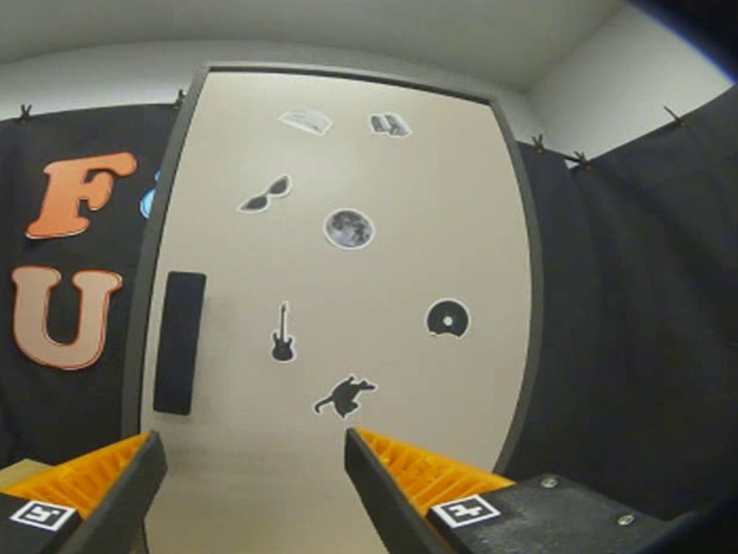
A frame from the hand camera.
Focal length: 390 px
Input: Of the surface at (362, 211) and the surface at (247, 347), is the latter farther from the camera? Yes or no?
Output: no
Input: In terms of distance to the camera, which is greater: the surface at (234, 90) or the surface at (94, 418)?
Output: surface at (94, 418)
Input: Give the depth of the surface at (44, 439) relative to the camera. Answer in inches.
Output: 24.5
Input: Compute the depth of the surface at (457, 361) in camera coordinates. Answer in inches.
Output: 13.3
Input: Report the point-to-point distance between the surface at (44, 439) and the surface at (362, 211). Answer in inches.
Output: 37.8
Input: Where along the depth axis is the surface at (285, 174), counting from the camera? Answer in inches.
Output: 13.9
